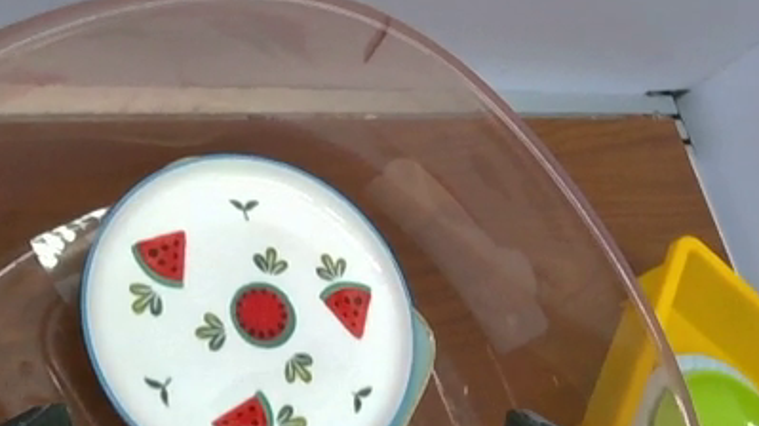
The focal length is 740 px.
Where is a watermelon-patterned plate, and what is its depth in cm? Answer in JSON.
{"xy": [259, 341], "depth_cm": 43.9}
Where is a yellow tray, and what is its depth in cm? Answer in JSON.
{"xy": [706, 307], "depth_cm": 62.6}
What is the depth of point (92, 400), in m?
0.43
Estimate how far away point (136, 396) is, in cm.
39.3
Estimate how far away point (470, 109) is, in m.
0.42
